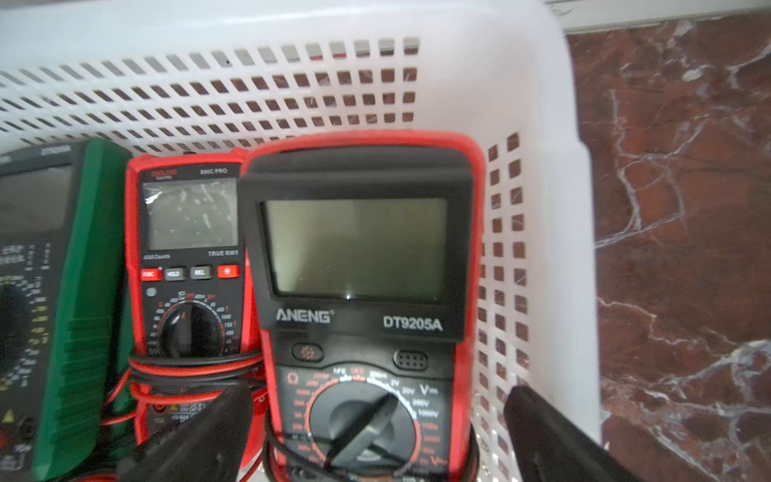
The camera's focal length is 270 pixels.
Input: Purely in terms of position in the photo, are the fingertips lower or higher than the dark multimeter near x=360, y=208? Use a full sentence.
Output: The fingertips are lower in the photo.
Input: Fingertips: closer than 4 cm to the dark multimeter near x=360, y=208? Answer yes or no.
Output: No.
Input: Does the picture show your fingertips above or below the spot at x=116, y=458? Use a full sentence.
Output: In the picture, the fingertips are above the spot at x=116, y=458.
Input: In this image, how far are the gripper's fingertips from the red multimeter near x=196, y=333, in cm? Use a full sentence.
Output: The distance separating the red multimeter near x=196, y=333 from the fingertips is 11.7 cm.
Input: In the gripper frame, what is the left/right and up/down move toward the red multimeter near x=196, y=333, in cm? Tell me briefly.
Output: It's 10.2 cm to the left and 2.4 cm down.
